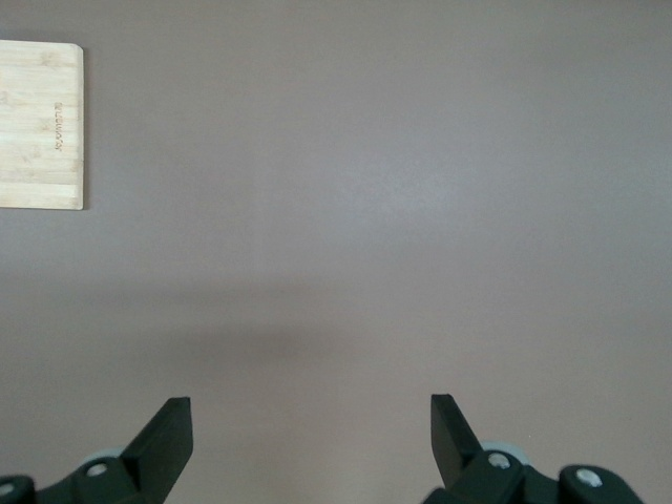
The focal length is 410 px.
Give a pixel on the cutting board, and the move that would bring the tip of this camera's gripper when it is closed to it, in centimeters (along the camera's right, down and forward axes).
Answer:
(41, 125), offset (-42.4, -24.8, 42.5)

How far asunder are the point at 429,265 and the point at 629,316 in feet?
1.07

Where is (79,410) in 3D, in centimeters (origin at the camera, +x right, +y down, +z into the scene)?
(-40.8, 24.6, 63.2)

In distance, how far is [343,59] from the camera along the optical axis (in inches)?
23.69

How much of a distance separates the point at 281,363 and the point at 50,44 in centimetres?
57.9

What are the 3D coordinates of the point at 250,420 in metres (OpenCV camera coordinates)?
(-0.139, 0.262, 0.636)

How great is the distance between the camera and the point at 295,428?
25.11 inches

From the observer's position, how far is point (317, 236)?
0.62 m

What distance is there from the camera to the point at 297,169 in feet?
2.01

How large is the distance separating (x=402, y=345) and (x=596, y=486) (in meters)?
0.55

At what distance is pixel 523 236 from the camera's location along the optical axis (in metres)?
0.62

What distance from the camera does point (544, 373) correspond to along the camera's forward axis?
2.084 ft

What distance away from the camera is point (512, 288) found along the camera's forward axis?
0.63 m

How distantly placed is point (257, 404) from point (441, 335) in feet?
1.01

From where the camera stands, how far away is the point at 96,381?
63.0 cm
